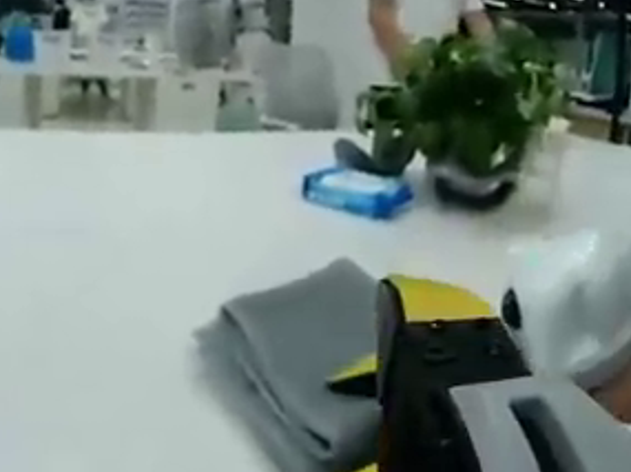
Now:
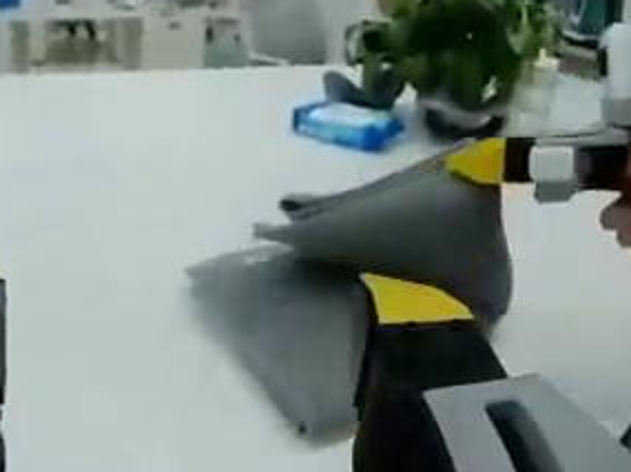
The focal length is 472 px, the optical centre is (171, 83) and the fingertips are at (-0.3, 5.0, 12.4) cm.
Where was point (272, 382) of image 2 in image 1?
[272, 439]
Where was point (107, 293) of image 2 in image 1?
[112, 349]
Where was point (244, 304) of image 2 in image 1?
[248, 364]
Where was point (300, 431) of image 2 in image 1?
out of view
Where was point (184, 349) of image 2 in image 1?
[188, 406]
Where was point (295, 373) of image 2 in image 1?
[296, 424]
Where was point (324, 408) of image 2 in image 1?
[321, 458]
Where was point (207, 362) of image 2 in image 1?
[209, 420]
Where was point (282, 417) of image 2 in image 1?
out of view
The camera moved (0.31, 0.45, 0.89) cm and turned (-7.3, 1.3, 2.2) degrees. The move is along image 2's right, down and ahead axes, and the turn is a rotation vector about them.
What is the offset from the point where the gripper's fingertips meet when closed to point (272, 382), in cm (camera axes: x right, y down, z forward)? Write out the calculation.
Match in image 1: (272, 439)
Lens distortion: too large to triangulate
Depth by eye: about 24.9 cm
Right of the camera: about 6.4 cm
Down from the camera: about 18.9 cm
From the fingertips = (right, down, depth) - fingertips = (6.4, 18.9, 24.9) - (-0.3, 5.0, 12.4) = (6.7, 13.9, 12.5) cm
Would closing now pinch that exact spot? no
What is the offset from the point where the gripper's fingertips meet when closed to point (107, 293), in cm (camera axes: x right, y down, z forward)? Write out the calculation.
Match in image 1: (112, 349)
Lens distortion: too large to triangulate
Depth by eye: about 34.3 cm
Right of the camera: about -5.1 cm
Down from the camera: about 16.6 cm
From the fingertips = (right, down, depth) - fingertips = (-5.1, 16.6, 34.3) - (-0.3, 5.0, 12.4) = (-4.8, 11.6, 21.9) cm
Would closing now pinch that exact spot? no
